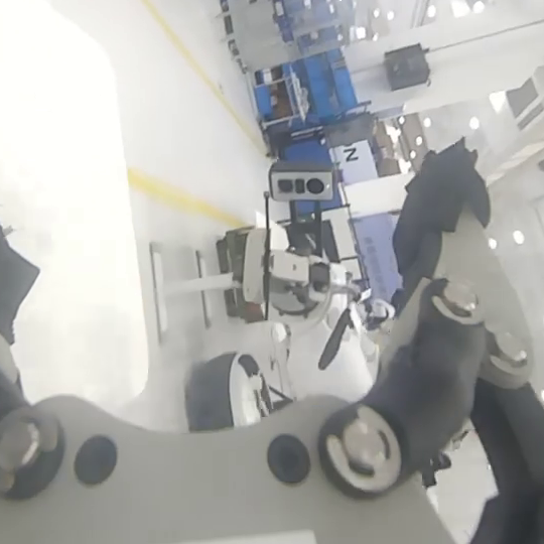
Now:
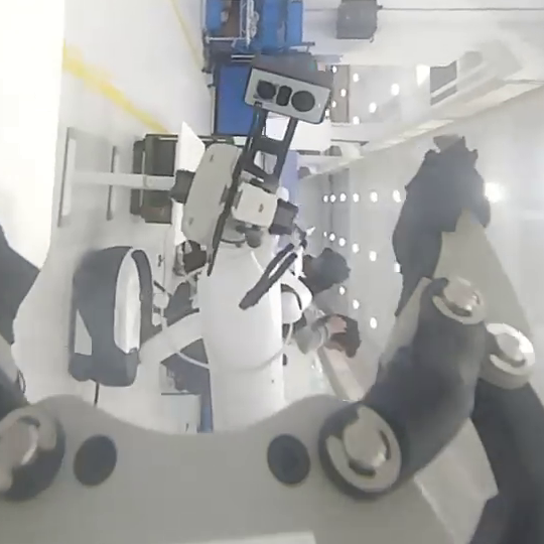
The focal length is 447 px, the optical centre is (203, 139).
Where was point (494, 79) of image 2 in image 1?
out of view
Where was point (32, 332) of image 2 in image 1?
hidden
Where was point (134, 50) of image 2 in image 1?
[197, 154]
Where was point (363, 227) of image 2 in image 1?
hidden
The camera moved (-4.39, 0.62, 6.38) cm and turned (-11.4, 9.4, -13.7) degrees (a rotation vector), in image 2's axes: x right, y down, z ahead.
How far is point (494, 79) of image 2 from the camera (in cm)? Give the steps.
Same point in image 1: out of view, so can't triangulate
Estimated depth ~ 520.4 cm
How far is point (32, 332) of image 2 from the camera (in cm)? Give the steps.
Same point in image 1: hidden, so can't triangulate
Estimated depth ~ 200.0 cm
